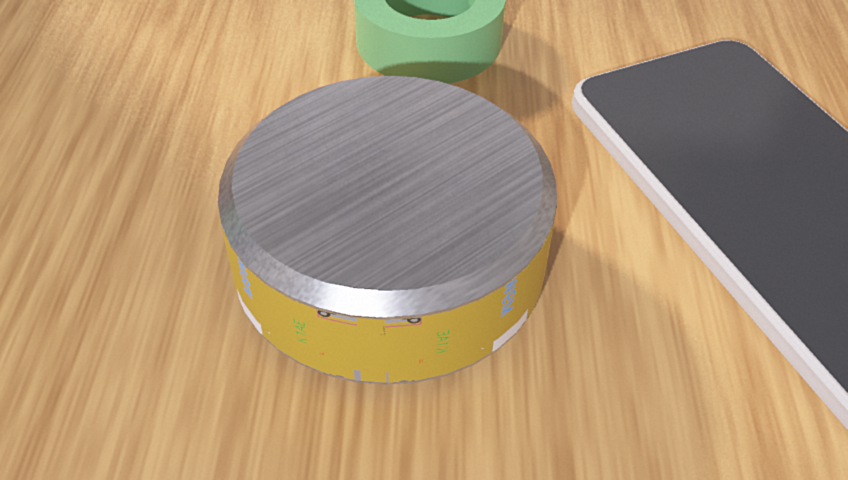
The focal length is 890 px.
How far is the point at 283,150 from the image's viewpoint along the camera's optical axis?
22.5cm

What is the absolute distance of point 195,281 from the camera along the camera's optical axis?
24.1cm

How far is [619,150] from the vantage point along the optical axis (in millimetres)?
270

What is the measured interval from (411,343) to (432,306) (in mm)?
12

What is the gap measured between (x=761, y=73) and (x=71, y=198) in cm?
22.3

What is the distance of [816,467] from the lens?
206 mm

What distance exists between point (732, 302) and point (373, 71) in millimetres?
142

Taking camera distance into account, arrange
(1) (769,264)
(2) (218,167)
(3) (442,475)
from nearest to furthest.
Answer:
(3) (442,475) < (1) (769,264) < (2) (218,167)

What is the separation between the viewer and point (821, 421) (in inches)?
8.45

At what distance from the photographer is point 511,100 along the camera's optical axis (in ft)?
0.969

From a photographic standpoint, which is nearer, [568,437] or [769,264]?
[568,437]

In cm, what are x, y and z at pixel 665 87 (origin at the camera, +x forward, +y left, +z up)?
(28.8, -7.8, 5.0)

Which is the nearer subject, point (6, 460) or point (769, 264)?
point (6, 460)

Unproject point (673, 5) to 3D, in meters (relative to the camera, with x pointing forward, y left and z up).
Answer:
(0.335, -0.094, 0.089)

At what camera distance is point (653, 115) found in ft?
0.913

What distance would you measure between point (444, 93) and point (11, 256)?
0.128 m

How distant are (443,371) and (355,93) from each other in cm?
8.0

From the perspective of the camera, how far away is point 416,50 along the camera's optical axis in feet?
0.953

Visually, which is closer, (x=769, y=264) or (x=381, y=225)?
(x=381, y=225)

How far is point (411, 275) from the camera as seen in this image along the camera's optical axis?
19.8cm

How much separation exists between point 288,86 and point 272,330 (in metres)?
0.111

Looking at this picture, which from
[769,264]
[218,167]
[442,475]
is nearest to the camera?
[442,475]

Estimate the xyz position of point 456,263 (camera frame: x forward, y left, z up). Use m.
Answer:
(0.201, -0.007, -0.005)
